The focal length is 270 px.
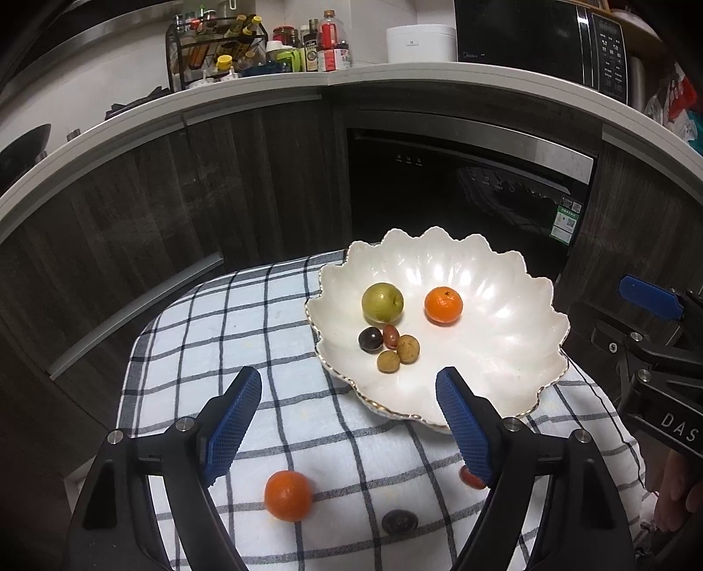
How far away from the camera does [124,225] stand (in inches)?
15.40

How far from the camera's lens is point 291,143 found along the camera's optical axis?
1.913 feet

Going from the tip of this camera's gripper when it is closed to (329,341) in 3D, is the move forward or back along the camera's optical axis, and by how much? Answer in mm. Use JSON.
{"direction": "forward", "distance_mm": 130}

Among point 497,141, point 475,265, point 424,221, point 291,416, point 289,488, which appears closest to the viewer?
point 289,488

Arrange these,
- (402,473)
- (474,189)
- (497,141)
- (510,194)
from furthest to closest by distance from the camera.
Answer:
(474,189)
(510,194)
(497,141)
(402,473)

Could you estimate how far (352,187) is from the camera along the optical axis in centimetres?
73.1

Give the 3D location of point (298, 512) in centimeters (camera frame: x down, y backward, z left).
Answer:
(16.1, -15.4, 3.8)

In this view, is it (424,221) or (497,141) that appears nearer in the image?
(497,141)

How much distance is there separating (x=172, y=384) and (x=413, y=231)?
617 mm

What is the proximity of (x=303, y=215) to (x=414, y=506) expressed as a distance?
0.713 m

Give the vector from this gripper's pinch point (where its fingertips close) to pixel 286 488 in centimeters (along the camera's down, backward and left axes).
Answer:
(10.7, -3.1, 4.5)

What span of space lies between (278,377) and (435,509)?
8.23 inches

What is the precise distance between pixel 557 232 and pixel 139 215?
2.679 ft

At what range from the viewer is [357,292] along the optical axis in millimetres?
340

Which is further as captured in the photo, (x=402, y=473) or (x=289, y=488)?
(x=402, y=473)

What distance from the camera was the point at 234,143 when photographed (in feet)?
1.593

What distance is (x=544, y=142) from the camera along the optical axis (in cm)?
30.9

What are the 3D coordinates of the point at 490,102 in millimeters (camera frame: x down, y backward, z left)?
(-356, -340, -258)

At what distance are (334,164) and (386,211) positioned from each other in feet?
0.690

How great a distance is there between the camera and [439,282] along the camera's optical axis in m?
0.364

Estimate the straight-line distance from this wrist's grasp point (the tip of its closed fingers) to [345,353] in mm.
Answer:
144

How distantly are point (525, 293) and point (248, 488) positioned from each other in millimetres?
376

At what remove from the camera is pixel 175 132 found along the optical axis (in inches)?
14.94

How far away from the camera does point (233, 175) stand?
1.728ft

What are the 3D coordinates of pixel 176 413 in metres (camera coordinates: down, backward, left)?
(0.130, -0.239, 0.193)

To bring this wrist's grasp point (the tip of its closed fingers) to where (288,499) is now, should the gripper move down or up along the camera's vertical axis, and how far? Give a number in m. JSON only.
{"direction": "down", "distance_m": 0.113}

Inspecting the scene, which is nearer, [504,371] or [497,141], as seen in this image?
[504,371]
